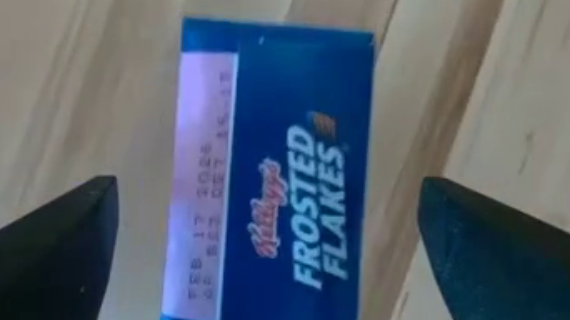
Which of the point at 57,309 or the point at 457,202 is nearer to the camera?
the point at 57,309

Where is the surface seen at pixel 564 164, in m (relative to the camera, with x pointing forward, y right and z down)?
(0.251, 0.121, 0.001)

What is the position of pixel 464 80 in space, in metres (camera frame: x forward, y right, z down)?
(0.244, 0.078, -0.035)

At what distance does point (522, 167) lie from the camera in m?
0.249

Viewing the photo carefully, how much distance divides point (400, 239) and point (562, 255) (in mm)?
166

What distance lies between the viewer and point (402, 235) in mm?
243

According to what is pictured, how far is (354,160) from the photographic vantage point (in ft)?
0.367

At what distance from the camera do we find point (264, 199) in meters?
0.108

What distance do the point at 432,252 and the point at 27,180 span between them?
7.07 inches

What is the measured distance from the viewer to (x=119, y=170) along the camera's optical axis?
8.93 inches

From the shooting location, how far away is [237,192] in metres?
0.107

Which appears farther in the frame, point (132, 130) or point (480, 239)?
point (132, 130)

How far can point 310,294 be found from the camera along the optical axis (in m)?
0.110

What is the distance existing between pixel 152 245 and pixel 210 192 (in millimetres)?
133

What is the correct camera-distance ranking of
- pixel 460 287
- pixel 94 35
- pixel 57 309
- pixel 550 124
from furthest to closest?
pixel 550 124
pixel 94 35
pixel 460 287
pixel 57 309

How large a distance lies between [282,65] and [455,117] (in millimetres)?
154

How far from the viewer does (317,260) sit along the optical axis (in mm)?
110

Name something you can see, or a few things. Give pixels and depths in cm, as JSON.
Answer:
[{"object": "blue cereal box", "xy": [270, 192], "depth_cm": 10.8}]
